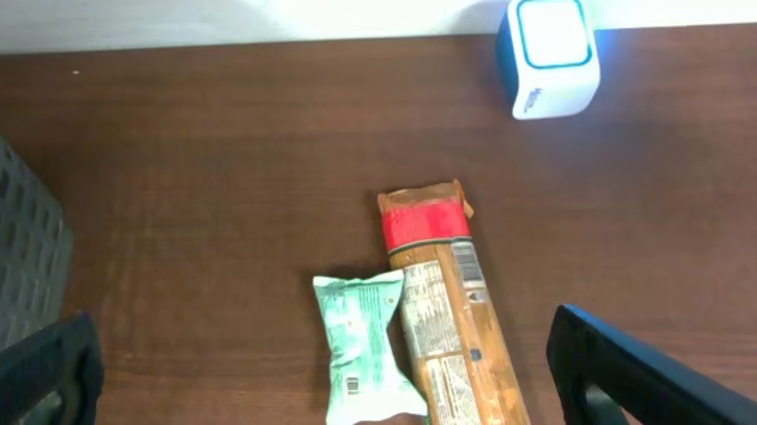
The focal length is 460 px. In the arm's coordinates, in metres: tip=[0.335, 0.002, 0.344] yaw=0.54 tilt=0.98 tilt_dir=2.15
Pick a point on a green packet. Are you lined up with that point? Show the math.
Green packet: pixel (374, 394)
Spot straight below the gripper: (348, 413)
Gap right in the image ≈ 0.022 m
Gap up in the image ≈ 0.014 m
Image right, in the arm's axes = (cos(yaw), sin(yaw)) = (cos(0.54), sin(0.54)) = (0.858, 0.514)
Image up, in the arm's axes = (-sin(yaw), cos(yaw)) = (-0.514, 0.858)
Move = gap right × image right + gap up × image up = 0.022 × (0.858, 0.514) + 0.014 × (-0.514, 0.858) = (0.012, 0.023) m
New position = tip + move = (0.335, 0.002) + (0.012, 0.023) = (0.347, 0.025) m
Distance to move = √(0.012² + 0.023²) = 0.026 m
Lined up (within 0.02 m)? 0.026 ≥ 0.02, so no
